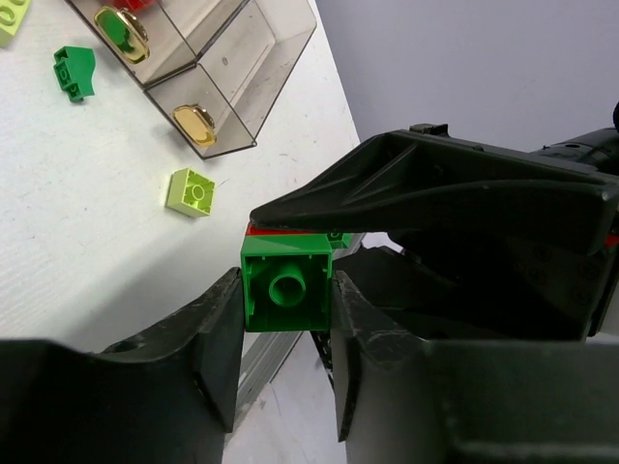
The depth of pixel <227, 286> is 0.12m.
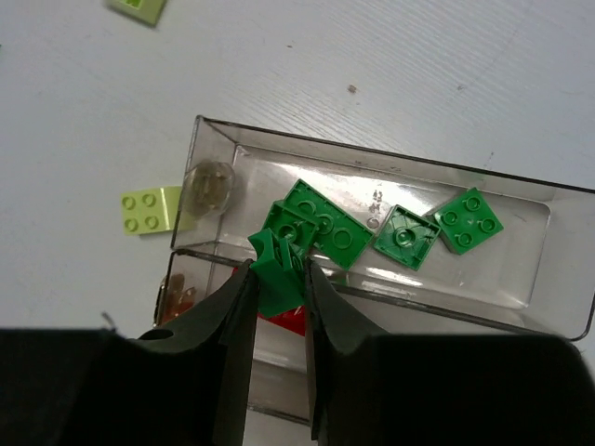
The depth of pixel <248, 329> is 0.12m.
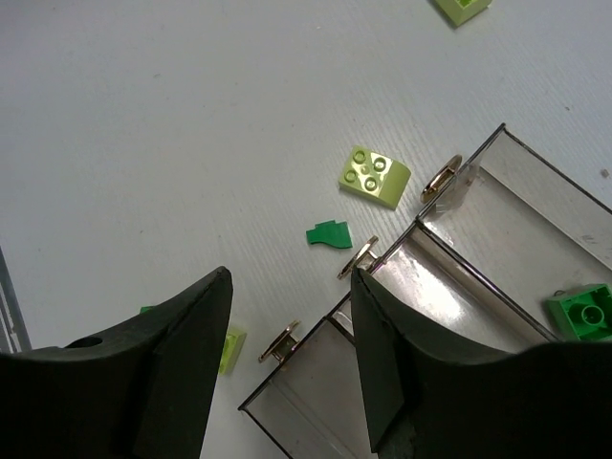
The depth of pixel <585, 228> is 0.27m.
